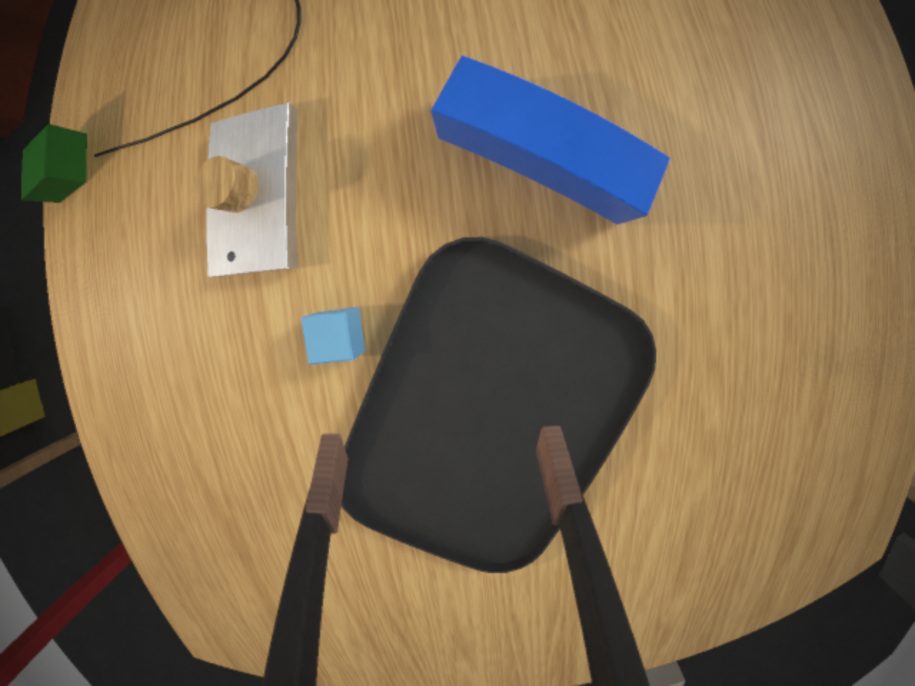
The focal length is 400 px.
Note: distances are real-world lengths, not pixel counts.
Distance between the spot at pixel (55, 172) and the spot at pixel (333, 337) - 31.9 cm
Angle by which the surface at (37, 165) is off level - 1°
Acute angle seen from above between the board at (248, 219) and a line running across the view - 88°
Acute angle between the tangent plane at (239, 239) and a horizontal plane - 0°
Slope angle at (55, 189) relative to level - 90°
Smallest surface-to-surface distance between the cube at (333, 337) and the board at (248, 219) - 3.3 cm
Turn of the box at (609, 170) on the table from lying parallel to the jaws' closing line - 26°
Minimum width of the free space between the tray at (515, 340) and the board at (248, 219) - 7.8 cm
